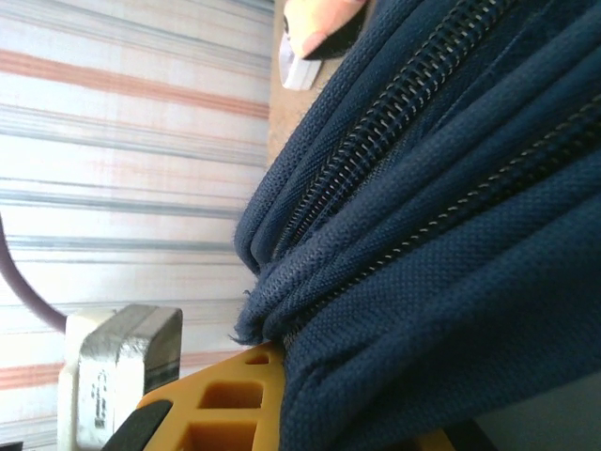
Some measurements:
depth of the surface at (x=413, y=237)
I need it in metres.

About 0.059 metres from the camera.

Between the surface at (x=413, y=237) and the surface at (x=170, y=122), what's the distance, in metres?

Around 0.743 metres, point to point.

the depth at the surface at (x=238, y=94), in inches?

Depth: 30.4 inches.

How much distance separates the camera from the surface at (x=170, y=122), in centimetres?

Depth: 71.8 centimetres.

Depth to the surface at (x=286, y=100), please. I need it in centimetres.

Roughly 66.1 centimetres.

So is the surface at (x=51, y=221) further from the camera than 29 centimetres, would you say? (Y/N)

Y

